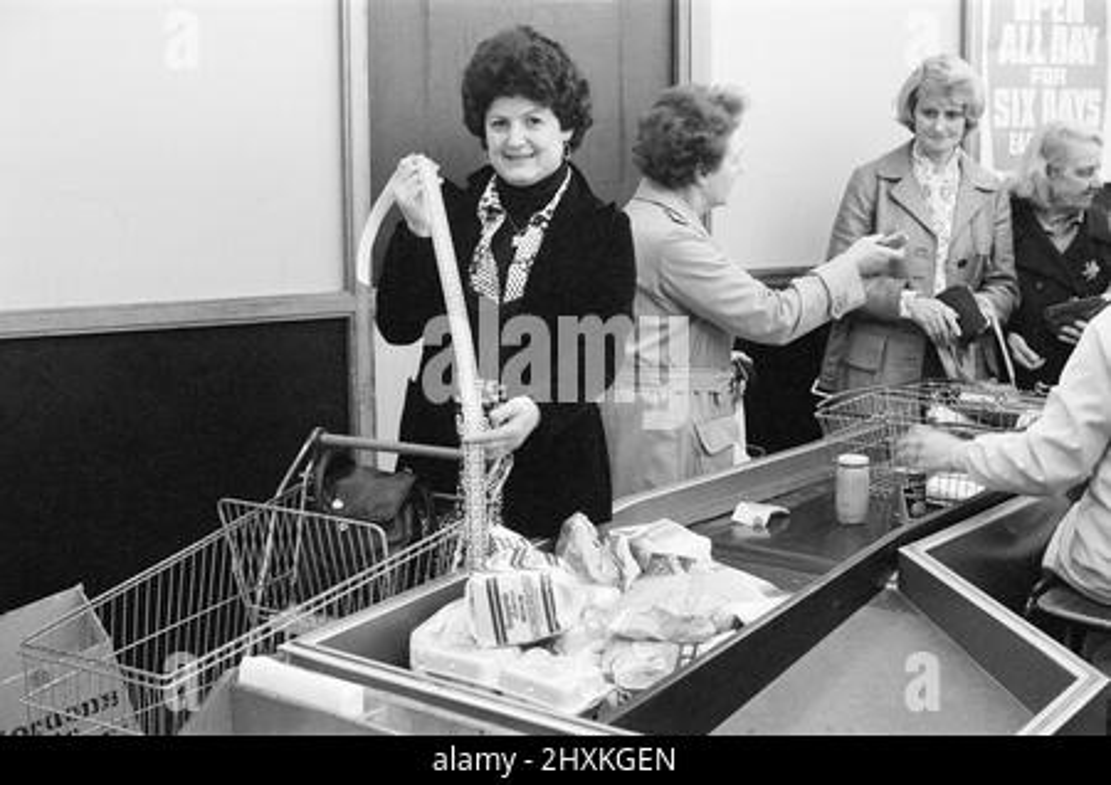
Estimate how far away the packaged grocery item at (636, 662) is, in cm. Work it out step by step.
Edge pixels: (602, 665), (676, 667)
Real size: about 10.2 cm
Apparent size = sqrt((676 - 602)^2 + (667 - 665)^2) = 74 px
Focal length: about 1350 px
Distance from the camera = focal length * real size / apparent size = 1350 * 10.2 / 74 = 186.1 cm
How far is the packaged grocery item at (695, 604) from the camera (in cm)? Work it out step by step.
Edge pixels: (609, 622), (781, 591)
Real size: about 25.9 cm
Apparent size = sqrt((781 - 609)^2 + (622 - 591)^2) = 175 px
Distance from the camera = focal length * real size / apparent size = 1350 * 25.9 / 175 = 199.8 cm
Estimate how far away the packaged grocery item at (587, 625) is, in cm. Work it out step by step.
Edge pixels: (607, 586), (576, 656)
Real size: about 11.1 cm
Apparent size = sqrt((607 - 576)^2 + (656 - 586)^2) = 77 px
Distance from the camera = focal length * real size / apparent size = 1350 * 11.1 / 77 = 194.6 cm
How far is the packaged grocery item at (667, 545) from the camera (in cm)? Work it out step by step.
Edge pixels: (617, 546), (707, 537)
Real size: about 15.1 cm
Apparent size = sqrt((707 - 617)^2 + (546 - 537)^2) = 90 px
Distance from the camera = focal length * real size / apparent size = 1350 * 15.1 / 90 = 226.5 cm
